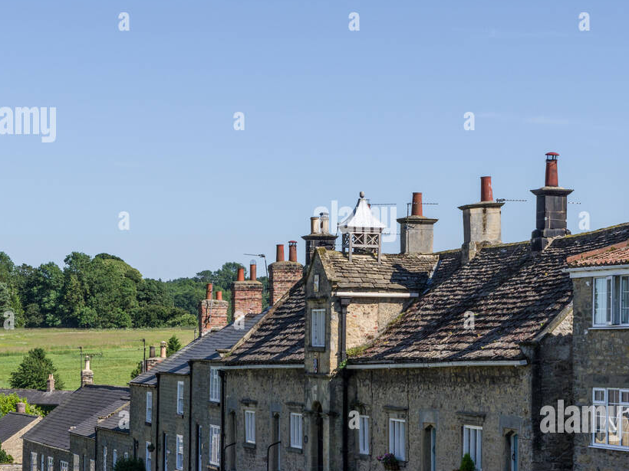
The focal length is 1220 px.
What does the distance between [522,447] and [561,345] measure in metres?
3.06

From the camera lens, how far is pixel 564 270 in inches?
1376

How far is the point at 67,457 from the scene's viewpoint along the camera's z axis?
74.0 metres

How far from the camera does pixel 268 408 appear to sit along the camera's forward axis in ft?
162

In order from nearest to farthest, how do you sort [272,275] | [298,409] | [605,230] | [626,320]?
1. [626,320]
2. [605,230]
3. [298,409]
4. [272,275]

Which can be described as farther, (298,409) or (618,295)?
(298,409)

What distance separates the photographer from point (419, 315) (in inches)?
1701

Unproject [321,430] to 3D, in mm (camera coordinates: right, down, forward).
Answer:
(265, 7118, 44332)

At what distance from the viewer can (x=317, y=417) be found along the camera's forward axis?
4428cm

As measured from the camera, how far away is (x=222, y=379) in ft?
176

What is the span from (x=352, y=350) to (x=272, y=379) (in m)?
6.66

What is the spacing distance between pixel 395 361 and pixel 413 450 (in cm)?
297

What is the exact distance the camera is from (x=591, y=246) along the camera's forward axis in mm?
37484

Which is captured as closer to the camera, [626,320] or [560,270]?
[626,320]

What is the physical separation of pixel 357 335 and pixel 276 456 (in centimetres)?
770

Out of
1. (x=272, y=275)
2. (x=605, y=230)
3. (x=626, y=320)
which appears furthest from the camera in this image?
(x=272, y=275)

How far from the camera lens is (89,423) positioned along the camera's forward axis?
240 feet

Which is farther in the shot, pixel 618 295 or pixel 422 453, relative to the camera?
pixel 422 453

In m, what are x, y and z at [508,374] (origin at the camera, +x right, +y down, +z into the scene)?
(5.50, 3.95, 34.18)

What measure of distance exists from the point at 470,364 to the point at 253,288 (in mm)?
29679

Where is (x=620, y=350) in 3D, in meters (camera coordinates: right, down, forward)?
(8.03, 3.02, 31.65)

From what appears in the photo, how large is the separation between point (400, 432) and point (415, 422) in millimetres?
1251

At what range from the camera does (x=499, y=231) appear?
45117mm
